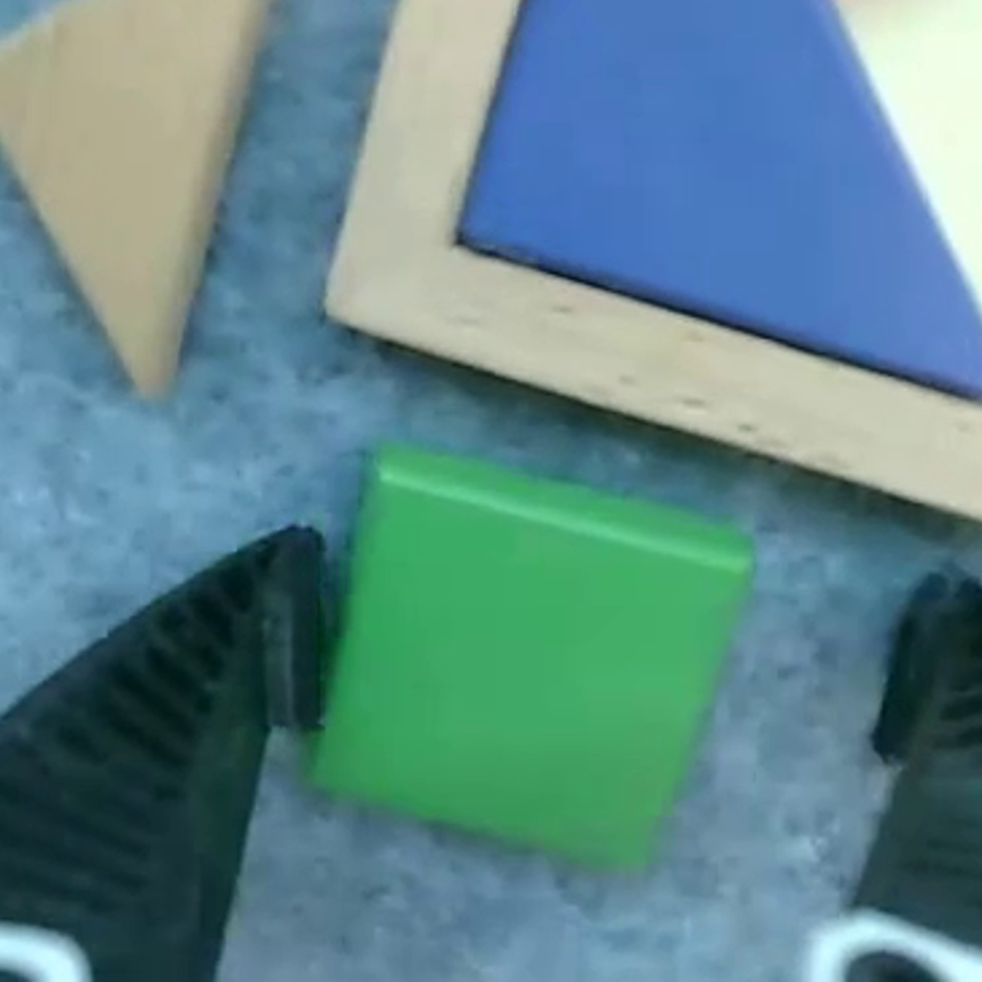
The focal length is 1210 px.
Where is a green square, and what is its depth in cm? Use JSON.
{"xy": [536, 625], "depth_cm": 11.0}
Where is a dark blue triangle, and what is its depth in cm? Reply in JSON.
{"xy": [692, 154], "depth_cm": 9.8}
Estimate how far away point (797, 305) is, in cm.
9.9
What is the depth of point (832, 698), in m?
0.118
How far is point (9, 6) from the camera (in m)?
0.114
